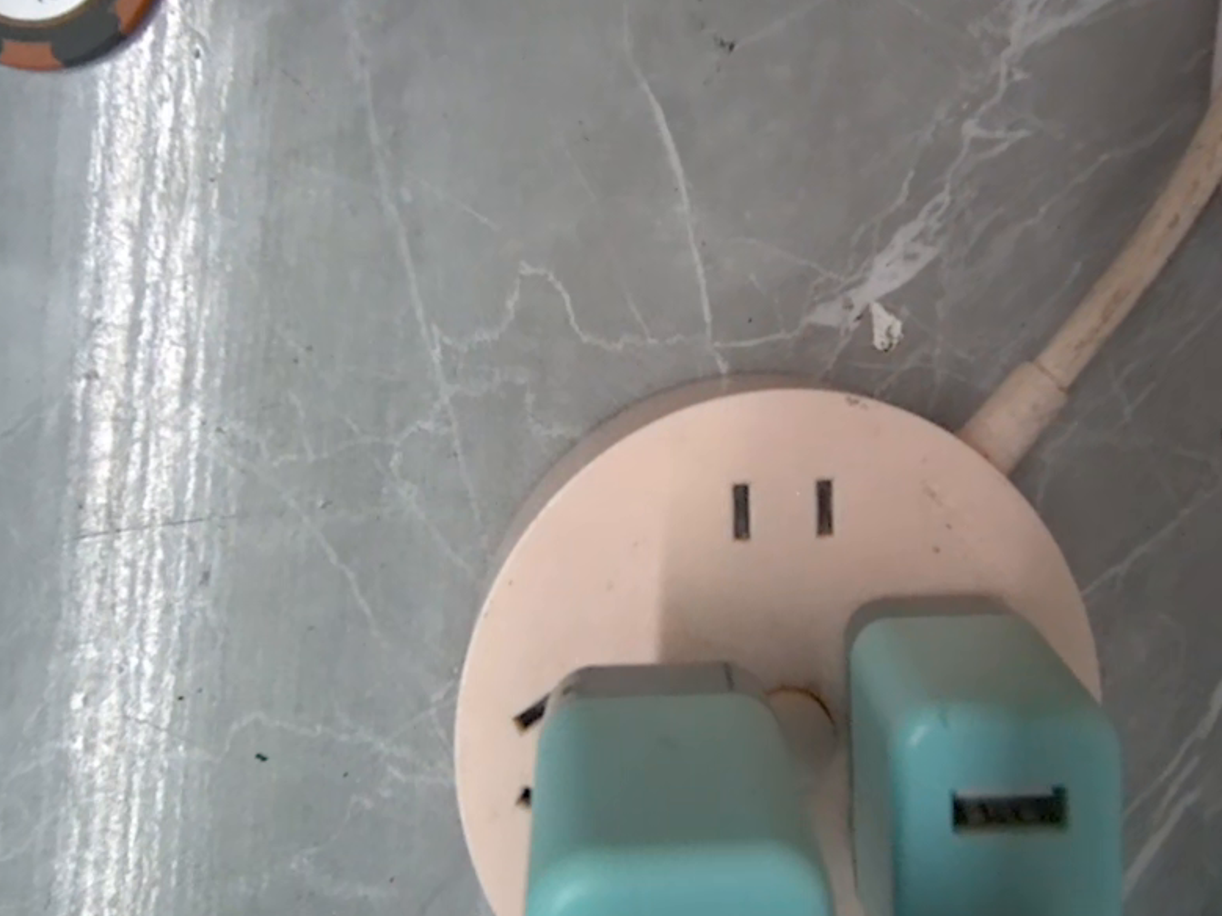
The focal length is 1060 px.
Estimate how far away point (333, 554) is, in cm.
17.9
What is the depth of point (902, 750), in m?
0.12
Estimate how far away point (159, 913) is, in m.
0.18
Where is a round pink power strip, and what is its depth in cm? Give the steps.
Pixel: (684, 530)
Endpoints: (455, 725), (1012, 483)
Span in pixels = sqrt((1012 - 455)^2 + (725 - 483)^2) = 607 px
Real span ≈ 9.0 cm
Distance = focal length * real span / span in pixels = 1060 * 9.0 / 607 = 15.7 cm
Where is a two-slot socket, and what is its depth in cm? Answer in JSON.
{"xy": [786, 507], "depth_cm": 15.7}
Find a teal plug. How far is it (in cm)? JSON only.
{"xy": [676, 868], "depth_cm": 8.5}
